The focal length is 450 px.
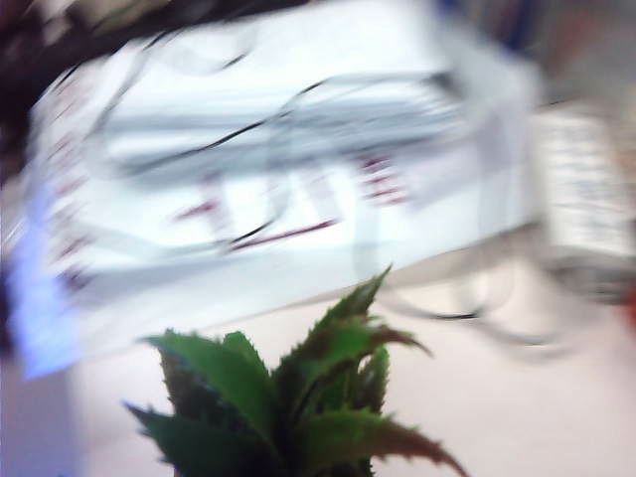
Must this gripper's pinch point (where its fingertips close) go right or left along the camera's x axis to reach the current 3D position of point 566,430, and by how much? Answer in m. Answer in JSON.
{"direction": "right", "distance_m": 0.164}

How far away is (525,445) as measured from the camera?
28.3cm

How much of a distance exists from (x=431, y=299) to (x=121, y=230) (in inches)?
10.03

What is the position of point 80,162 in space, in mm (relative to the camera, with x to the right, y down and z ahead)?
(-217, -67, 406)

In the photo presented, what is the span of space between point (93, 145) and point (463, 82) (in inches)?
13.81

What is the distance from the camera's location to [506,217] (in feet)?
1.20

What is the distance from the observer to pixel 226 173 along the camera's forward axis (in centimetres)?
41.2

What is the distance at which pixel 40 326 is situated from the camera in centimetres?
33.1

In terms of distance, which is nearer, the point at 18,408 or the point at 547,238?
the point at 18,408

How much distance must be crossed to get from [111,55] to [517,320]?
0.47 metres

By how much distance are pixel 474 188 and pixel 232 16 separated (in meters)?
0.35

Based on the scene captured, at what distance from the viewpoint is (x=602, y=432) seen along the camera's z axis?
288 millimetres

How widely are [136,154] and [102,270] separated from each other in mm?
102

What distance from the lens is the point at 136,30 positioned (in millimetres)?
533

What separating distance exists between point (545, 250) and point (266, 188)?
0.24 meters

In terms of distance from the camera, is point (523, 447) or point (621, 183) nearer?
point (523, 447)

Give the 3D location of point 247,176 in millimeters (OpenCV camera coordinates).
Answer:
(-69, -55, 410)

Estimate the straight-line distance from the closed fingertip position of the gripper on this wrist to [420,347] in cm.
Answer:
25.0

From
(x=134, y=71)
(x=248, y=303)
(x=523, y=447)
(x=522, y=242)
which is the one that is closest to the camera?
(x=523, y=447)

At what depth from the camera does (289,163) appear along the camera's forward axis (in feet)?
1.36

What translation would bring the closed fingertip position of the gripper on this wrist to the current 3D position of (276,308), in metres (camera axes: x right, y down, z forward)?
(-0.027, 0.018, 0.253)

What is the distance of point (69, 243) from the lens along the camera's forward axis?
0.36 m

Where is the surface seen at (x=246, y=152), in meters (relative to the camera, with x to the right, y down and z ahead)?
(-0.068, -0.075, 0.401)

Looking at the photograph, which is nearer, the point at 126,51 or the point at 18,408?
the point at 18,408

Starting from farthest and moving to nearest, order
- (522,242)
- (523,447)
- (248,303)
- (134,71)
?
(134,71) > (522,242) > (248,303) > (523,447)

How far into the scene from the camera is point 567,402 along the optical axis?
0.988 ft

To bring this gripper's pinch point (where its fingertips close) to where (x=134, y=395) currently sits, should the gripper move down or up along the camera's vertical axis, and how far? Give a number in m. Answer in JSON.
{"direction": "down", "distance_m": 0.068}
